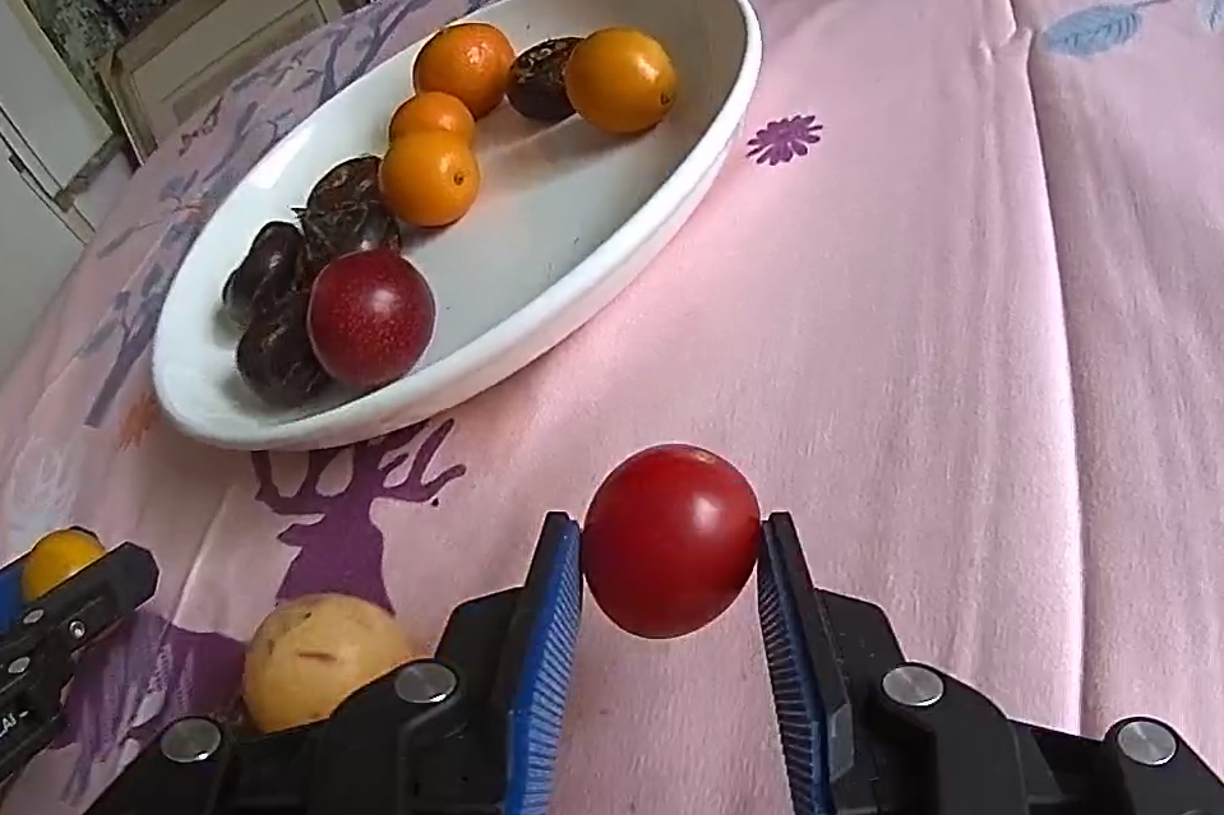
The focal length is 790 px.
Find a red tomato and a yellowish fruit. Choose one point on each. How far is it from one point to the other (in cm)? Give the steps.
Red tomato: at (669, 537), depth ≈ 11.4 cm
Yellowish fruit: at (315, 652), depth ≈ 14.4 cm
Offset across the image ≈ 8.3 cm
Depth offset = 14.4 - 11.4 = 3.0 cm
Straight-line distance = √(offset across the image² + depth offset²) = √(8.3² + 3.0²) = 8.8 cm
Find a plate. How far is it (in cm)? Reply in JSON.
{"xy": [577, 209], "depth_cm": 25.4}
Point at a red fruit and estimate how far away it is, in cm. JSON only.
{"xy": [372, 306], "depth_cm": 20.5}
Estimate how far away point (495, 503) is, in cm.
19.3
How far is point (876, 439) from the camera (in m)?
0.164
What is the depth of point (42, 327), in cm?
43.7
